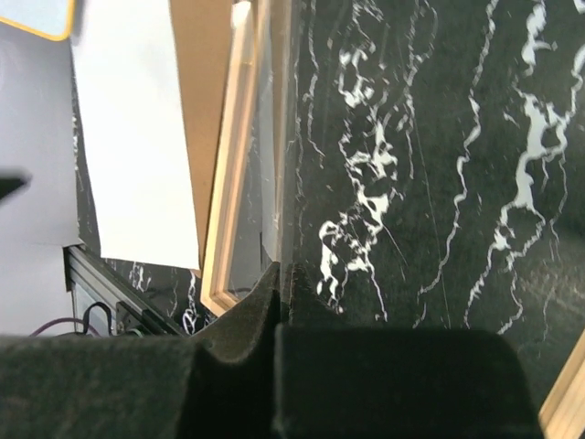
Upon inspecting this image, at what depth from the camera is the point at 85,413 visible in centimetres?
2.9

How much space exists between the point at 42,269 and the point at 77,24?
45.5 centimetres

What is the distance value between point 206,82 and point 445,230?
28.4 centimetres

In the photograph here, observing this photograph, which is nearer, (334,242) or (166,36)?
(334,242)

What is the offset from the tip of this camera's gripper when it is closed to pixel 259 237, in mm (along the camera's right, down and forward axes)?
(-30, -2, 242)

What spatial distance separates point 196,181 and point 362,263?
0.739ft

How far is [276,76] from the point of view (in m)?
0.349

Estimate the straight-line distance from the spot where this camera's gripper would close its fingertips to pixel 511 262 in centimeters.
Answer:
16.0

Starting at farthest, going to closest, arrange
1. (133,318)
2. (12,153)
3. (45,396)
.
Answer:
(12,153), (133,318), (45,396)

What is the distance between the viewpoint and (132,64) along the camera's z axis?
1.674ft

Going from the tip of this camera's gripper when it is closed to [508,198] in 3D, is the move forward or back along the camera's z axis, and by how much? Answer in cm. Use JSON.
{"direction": "forward", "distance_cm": 8.1}

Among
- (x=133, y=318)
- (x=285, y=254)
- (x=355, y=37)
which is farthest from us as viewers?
(x=133, y=318)

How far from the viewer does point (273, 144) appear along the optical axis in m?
0.360

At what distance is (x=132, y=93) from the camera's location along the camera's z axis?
521 millimetres

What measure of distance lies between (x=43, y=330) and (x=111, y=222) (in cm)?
36.1

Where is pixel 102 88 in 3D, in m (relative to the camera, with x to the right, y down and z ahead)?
(-0.274, -0.190, 0.582)

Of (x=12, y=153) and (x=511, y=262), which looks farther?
(x=12, y=153)

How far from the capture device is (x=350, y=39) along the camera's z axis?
0.956 feet

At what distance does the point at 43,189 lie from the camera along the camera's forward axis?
0.742 meters

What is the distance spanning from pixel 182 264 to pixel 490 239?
0.362 m

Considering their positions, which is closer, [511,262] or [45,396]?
[45,396]

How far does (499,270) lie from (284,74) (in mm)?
230

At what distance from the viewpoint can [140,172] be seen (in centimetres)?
53.5

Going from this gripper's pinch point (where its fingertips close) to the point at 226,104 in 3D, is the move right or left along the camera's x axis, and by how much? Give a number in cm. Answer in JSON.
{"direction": "left", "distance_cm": 5.8}

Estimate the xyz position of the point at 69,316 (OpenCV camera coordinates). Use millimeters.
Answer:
(-468, 205, 842)

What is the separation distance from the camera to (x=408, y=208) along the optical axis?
27.7 centimetres

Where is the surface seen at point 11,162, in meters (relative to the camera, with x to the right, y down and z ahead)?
(-0.484, -0.099, 0.695)
